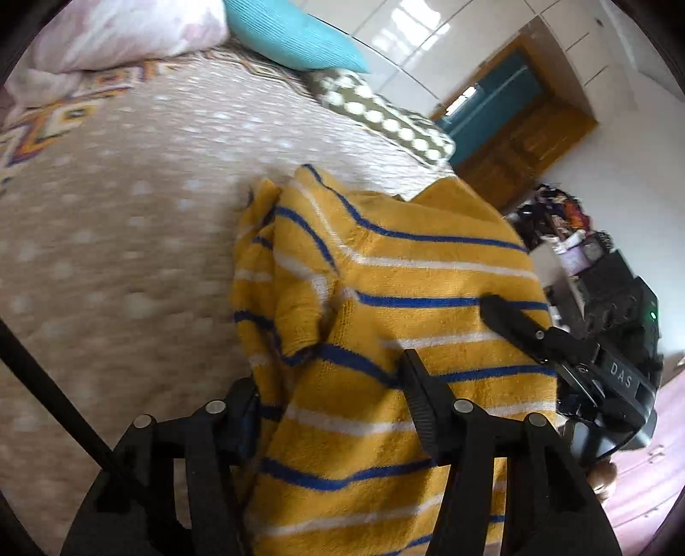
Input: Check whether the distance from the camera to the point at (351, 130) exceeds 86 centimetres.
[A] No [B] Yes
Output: A
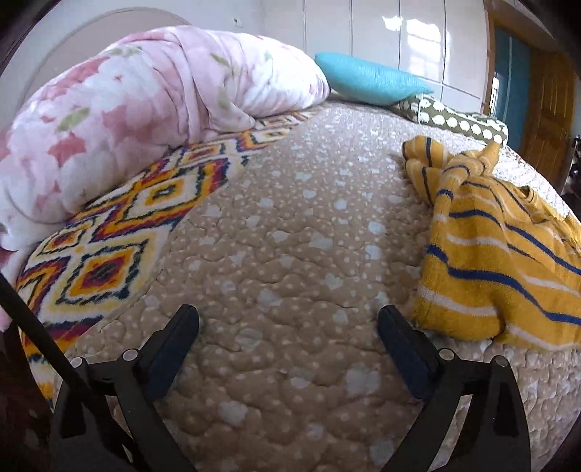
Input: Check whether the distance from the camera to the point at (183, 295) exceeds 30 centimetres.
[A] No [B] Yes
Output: A
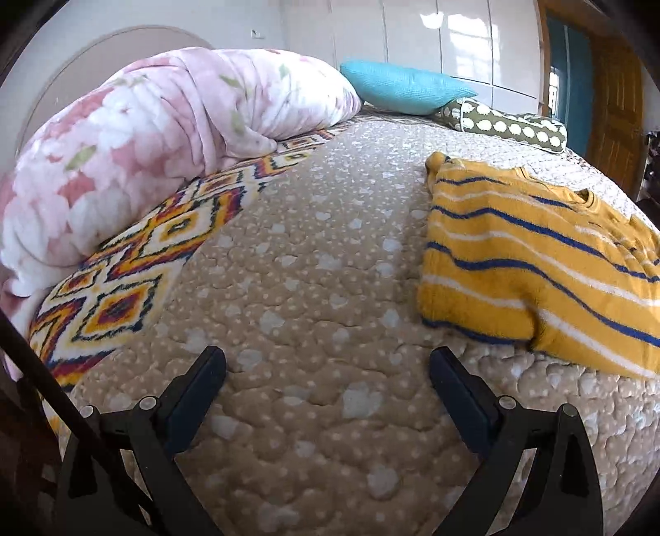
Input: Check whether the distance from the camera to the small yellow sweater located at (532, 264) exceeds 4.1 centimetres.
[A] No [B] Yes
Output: B
